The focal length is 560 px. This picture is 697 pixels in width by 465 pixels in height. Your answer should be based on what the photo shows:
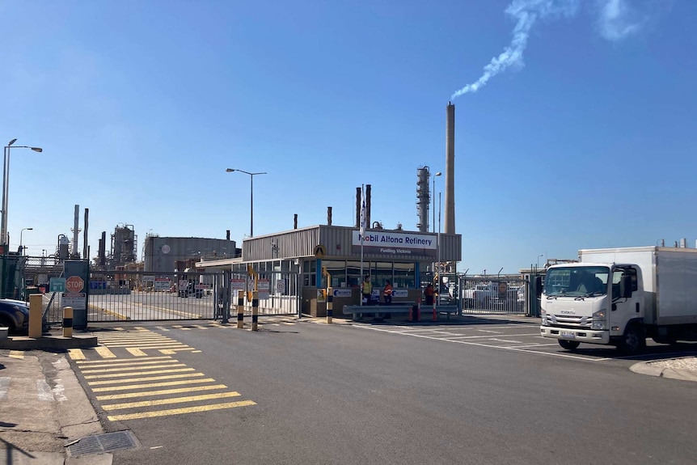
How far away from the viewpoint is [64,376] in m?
10.8

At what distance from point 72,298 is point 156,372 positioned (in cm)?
966

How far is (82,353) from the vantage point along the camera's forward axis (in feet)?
45.2

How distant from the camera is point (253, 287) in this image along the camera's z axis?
27156 mm

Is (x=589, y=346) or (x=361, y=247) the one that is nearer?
(x=589, y=346)

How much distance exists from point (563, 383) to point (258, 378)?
558cm

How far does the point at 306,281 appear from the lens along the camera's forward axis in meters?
28.9

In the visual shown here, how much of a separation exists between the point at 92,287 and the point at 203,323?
179 inches

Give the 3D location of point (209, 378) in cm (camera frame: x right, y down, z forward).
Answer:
(-254, 268, 1027)

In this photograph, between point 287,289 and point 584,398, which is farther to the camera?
point 287,289

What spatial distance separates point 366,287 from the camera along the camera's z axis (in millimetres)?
26578

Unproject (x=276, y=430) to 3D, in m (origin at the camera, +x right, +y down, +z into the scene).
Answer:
(-0.88, 2.42, 6.85)

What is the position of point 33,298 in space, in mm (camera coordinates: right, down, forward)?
(-7870, 1637, 14023)

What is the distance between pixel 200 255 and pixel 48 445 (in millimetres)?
74266

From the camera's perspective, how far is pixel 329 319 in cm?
2392

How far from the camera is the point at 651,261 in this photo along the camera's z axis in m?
15.4

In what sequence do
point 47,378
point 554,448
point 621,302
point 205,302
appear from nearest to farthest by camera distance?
point 554,448, point 47,378, point 621,302, point 205,302

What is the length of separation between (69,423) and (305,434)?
3.19 m

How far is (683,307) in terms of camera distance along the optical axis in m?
15.9

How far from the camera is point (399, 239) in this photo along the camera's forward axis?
2931 cm

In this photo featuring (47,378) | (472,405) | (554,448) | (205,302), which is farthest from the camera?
(205,302)

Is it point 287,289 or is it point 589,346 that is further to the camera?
point 287,289

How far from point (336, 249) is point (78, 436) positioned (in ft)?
68.4
